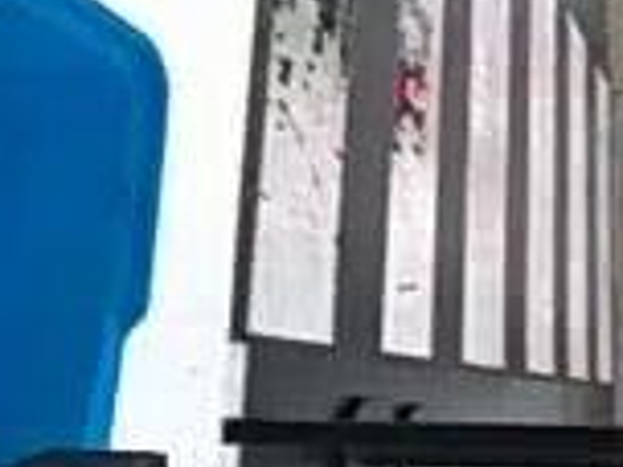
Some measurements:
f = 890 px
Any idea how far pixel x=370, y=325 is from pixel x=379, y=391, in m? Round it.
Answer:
Around 0.2 meters
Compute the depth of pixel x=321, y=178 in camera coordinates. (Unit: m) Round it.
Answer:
Around 2.3 meters
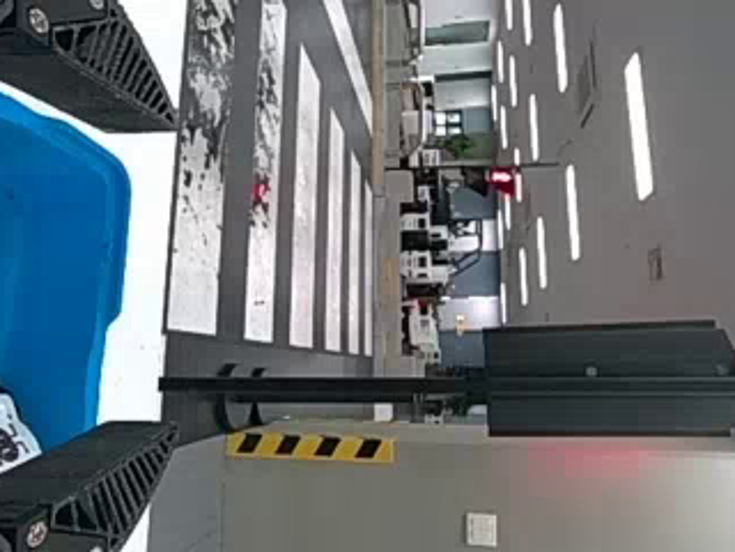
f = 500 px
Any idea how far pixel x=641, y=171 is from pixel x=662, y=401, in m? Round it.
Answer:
Around 3.1 meters
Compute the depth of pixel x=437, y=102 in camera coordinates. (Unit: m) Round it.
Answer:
Around 7.7 meters
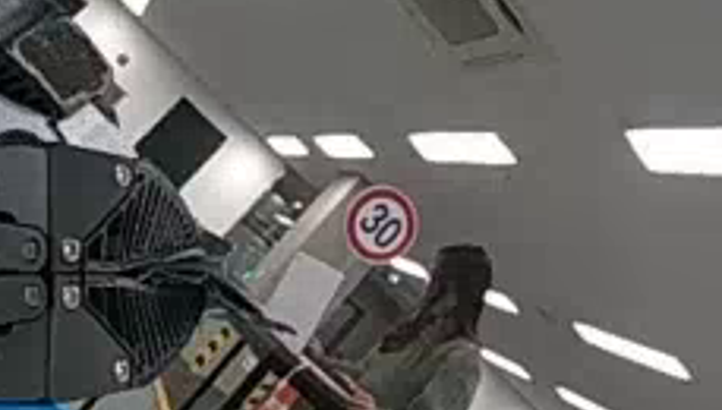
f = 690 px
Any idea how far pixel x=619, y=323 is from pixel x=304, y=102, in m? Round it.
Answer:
Around 3.2 meters
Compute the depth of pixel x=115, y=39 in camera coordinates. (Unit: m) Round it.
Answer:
Around 6.9 meters
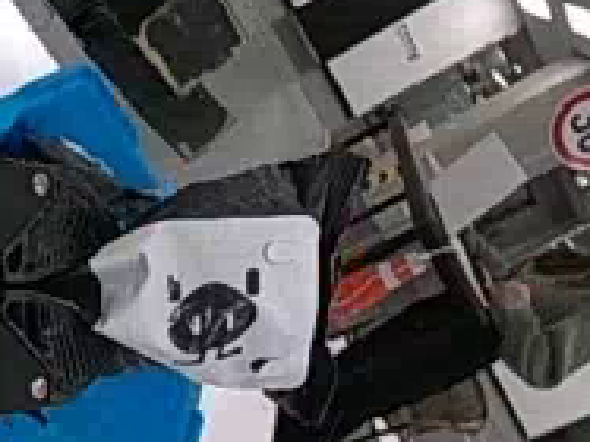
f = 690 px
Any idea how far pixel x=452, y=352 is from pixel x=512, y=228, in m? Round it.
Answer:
Around 6.3 meters
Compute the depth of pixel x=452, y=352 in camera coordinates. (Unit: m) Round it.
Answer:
Around 1.9 meters
